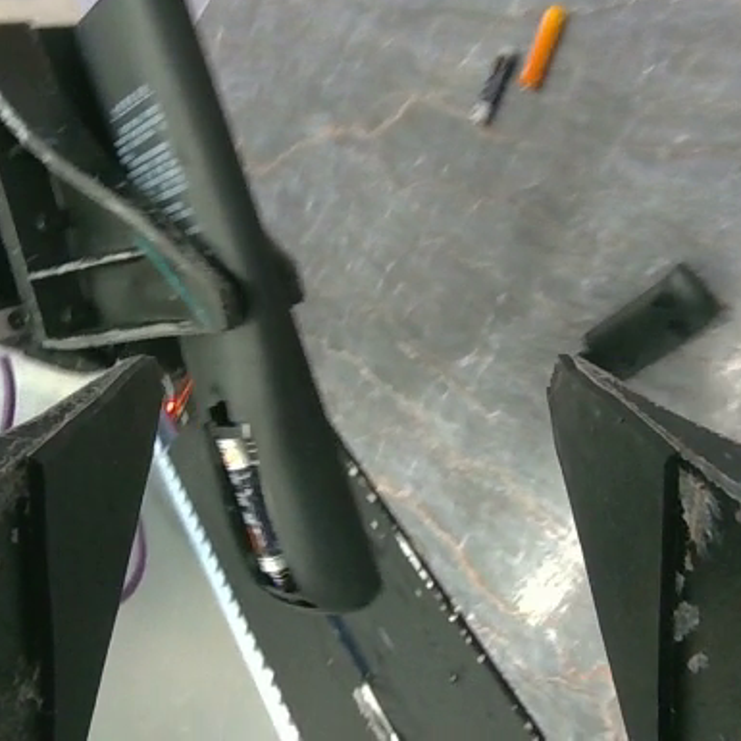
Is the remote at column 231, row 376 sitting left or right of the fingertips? left
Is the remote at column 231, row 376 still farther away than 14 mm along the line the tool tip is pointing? yes
